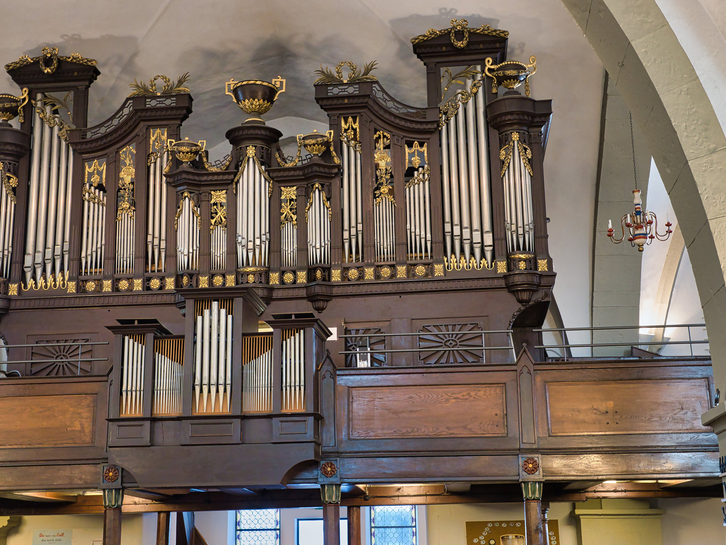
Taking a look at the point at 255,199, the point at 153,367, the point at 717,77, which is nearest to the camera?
the point at 717,77

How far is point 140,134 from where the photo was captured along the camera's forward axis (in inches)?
477

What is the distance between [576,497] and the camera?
37.2 feet

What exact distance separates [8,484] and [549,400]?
234 inches

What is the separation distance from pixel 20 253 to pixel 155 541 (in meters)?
5.70

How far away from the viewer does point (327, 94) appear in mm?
11869

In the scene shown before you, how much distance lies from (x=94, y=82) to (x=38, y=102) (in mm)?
1181

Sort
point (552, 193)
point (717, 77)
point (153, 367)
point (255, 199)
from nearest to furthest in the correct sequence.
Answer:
point (717, 77) → point (153, 367) → point (255, 199) → point (552, 193)

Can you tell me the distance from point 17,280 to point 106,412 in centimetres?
286

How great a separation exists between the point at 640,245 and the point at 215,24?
7072 mm

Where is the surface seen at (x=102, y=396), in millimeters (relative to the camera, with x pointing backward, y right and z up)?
(-9754, -2895, -1377)

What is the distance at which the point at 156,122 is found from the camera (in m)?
12.1

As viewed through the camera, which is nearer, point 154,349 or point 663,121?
point 663,121

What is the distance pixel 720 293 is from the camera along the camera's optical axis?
4.81 meters

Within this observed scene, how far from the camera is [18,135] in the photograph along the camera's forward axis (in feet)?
39.7

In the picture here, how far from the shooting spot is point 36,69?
12465 mm

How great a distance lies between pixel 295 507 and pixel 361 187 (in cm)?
437

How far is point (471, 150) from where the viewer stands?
11.4 metres

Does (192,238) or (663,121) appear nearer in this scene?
(663,121)

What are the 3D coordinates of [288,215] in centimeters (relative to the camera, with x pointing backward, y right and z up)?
(-1137, -96, 73)

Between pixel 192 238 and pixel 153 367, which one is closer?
pixel 153 367

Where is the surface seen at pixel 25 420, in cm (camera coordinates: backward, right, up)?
(-981, -378, -165)

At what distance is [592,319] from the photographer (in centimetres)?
1455
